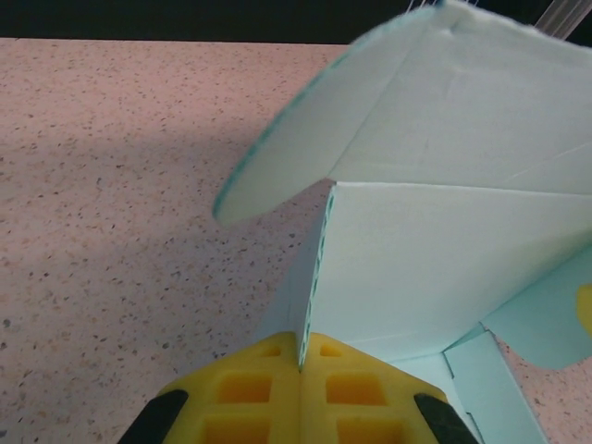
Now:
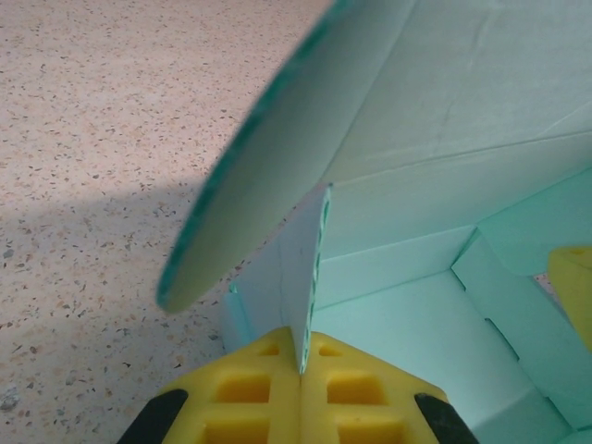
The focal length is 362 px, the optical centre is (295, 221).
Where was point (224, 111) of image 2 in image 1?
[292, 236]
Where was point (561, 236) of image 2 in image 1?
out of view
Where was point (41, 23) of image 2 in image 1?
[93, 117]
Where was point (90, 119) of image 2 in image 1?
[153, 258]
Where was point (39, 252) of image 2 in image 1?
out of view
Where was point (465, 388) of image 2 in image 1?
out of view
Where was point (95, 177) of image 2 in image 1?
[165, 346]
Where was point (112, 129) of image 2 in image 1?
[177, 272]
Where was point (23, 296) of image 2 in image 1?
out of view
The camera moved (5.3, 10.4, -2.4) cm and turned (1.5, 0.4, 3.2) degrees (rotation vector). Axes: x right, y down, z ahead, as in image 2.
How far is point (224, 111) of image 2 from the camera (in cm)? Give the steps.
Same point in image 1: (292, 236)
Lens distortion: small
With the camera's turn undone = (292, 236) rotated by (-1.5, -0.4, -3.2) degrees = (291, 246)
Parallax in y = 246 - 111 = 135 px
Pixels from centre = 246 - 221 = 25 px
Depth = (focal length × move down - pixels from centre × move ahead) / parallax = (362 × 10.4 - 25 × (-2.4)) / 135 = (3764.8 - (-60)) / 135 = 3824.8 / 135 = 28.3 cm
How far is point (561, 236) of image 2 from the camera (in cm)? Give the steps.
Same point in image 1: out of view, so can't triangulate
Depth by eye ≈ 15.5 cm
